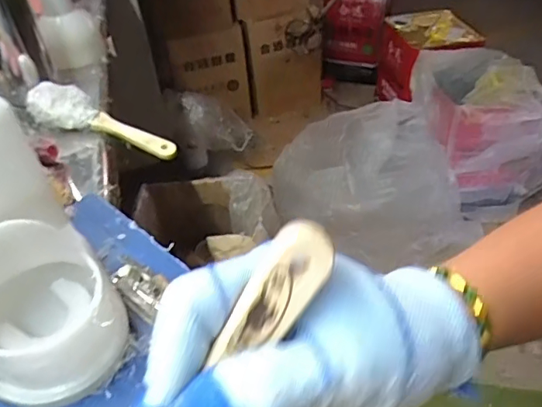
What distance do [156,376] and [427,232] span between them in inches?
43.49

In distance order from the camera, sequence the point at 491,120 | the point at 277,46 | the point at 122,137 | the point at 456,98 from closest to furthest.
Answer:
the point at 122,137
the point at 491,120
the point at 456,98
the point at 277,46

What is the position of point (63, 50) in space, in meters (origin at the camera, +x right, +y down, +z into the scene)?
(-0.291, -0.213, 0.725)

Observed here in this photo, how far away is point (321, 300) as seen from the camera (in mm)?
179

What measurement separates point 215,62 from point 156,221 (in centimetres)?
81.8

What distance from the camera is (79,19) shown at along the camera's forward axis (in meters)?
0.732

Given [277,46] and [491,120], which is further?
[277,46]

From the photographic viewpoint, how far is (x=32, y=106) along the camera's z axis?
60.2cm

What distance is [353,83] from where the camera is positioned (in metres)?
2.185

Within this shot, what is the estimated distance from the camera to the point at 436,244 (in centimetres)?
120.6

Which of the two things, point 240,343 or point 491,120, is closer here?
point 240,343

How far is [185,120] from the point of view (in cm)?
152.8

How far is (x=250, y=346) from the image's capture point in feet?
0.549

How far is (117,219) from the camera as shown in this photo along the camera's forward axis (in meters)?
0.479

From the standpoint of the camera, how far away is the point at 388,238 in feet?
3.902

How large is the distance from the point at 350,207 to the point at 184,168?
0.668 metres

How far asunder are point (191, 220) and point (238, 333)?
3.092ft

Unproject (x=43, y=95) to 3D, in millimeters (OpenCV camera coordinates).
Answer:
(-264, -124, 598)

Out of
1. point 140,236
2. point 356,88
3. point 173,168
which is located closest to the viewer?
point 140,236

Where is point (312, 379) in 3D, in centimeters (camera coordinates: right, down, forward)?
(1.3, 5.7, 16.1)

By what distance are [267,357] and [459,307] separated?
0.308 feet

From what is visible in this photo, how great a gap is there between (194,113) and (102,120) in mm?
922

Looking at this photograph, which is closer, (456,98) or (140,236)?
(140,236)
